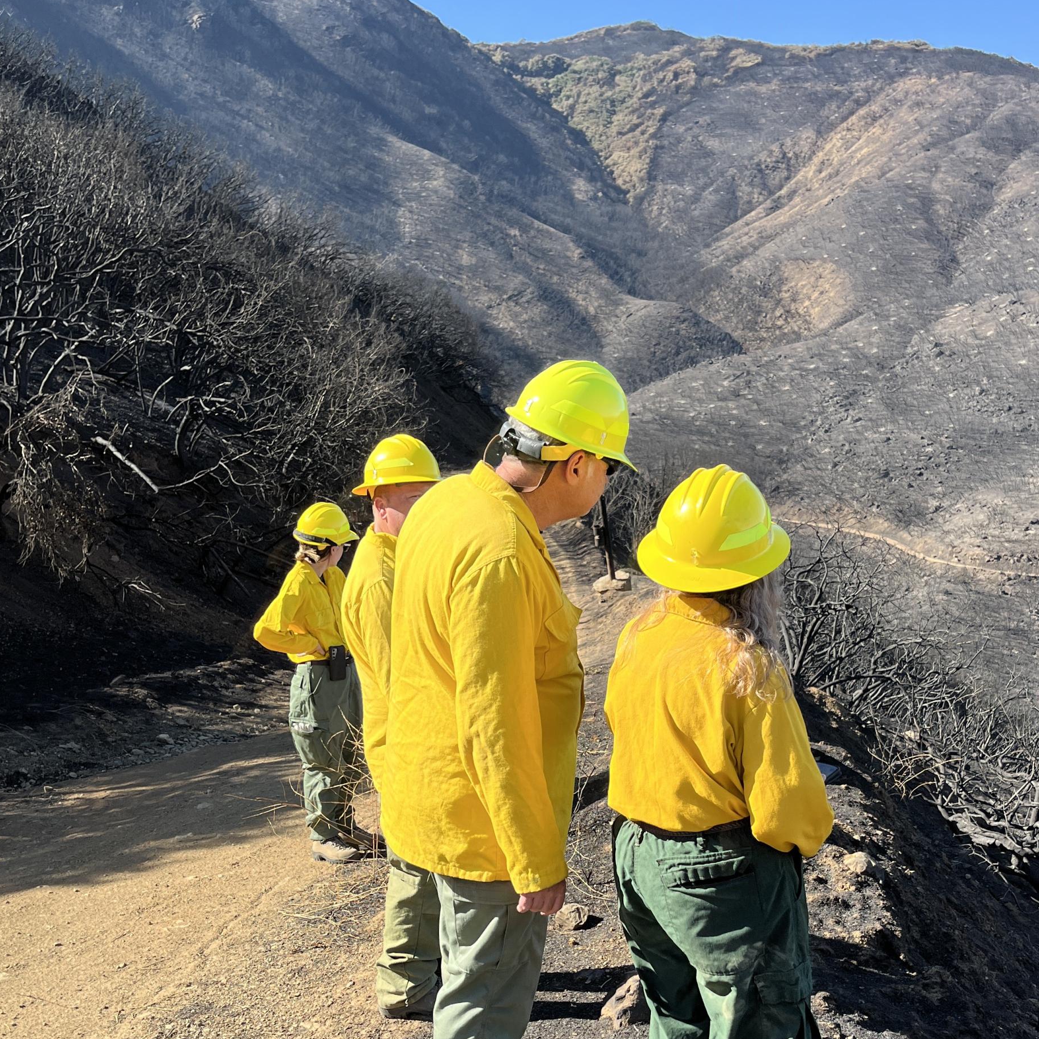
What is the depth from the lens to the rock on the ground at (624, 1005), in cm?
343.0
